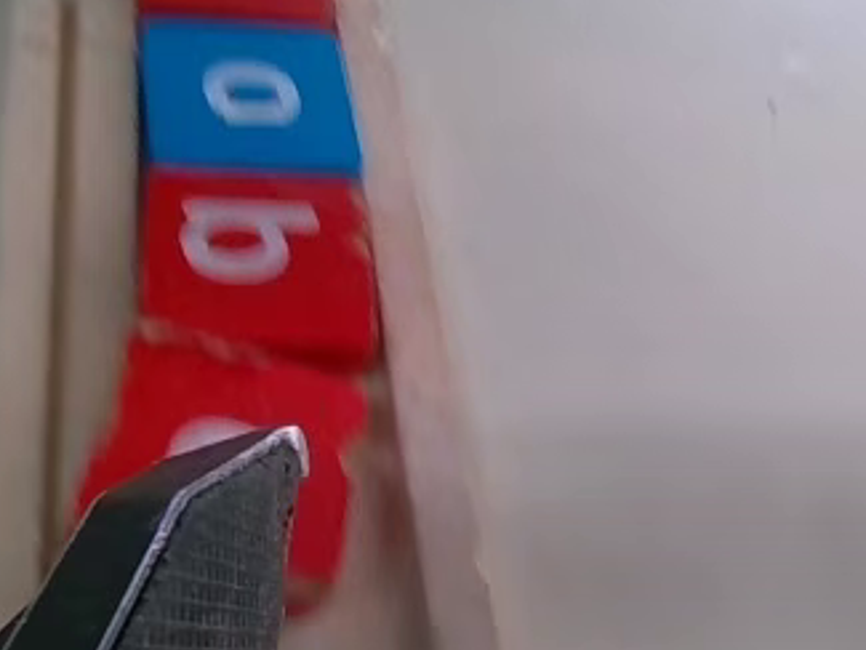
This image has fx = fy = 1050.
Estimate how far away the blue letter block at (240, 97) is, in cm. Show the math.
True size ≈ 3.2 cm
Edge pixels: (141, 92), (349, 103)
Apparent size = √((349 - 141)² + (103 - 92)²) = 208 px
Distance from the camera = focal length · true size / apparent size = 1050 · 3.2 / 208 = 16.2 cm
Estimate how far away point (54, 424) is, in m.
0.133
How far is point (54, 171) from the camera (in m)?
0.153
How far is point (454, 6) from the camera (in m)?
0.206
